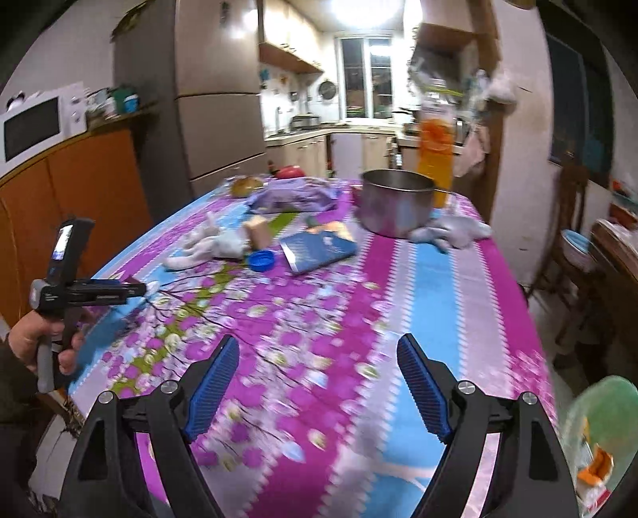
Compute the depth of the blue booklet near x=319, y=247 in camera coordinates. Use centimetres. Roughly 33.2 centimetres from the viewpoint.
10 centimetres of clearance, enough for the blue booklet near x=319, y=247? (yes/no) yes
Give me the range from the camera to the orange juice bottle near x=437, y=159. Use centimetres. The orange juice bottle near x=437, y=159 sits about 43.8 centimetres away.
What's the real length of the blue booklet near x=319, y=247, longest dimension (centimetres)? Roughly 8.7 centimetres at its longest.
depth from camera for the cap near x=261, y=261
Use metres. I'd estimate 0.351 metres.
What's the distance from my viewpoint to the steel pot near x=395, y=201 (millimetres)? 355 millimetres or so.
